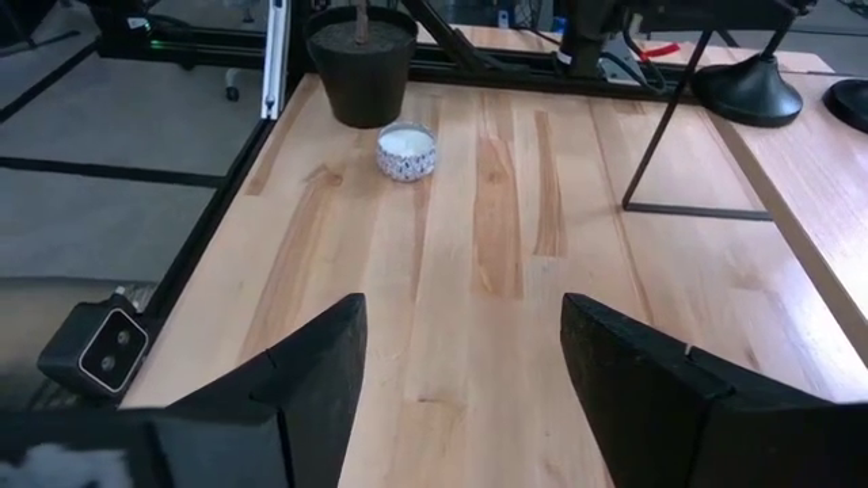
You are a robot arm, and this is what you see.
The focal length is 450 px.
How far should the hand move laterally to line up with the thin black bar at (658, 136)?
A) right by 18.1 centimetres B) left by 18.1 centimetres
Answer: A
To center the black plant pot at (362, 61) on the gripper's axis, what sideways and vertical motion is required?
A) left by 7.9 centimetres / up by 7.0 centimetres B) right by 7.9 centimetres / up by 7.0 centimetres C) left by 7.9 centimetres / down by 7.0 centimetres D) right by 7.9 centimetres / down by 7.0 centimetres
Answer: A
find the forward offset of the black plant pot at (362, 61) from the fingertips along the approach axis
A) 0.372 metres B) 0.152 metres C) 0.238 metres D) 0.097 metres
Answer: A
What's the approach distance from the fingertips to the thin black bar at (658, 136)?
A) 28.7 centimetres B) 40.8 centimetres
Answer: A
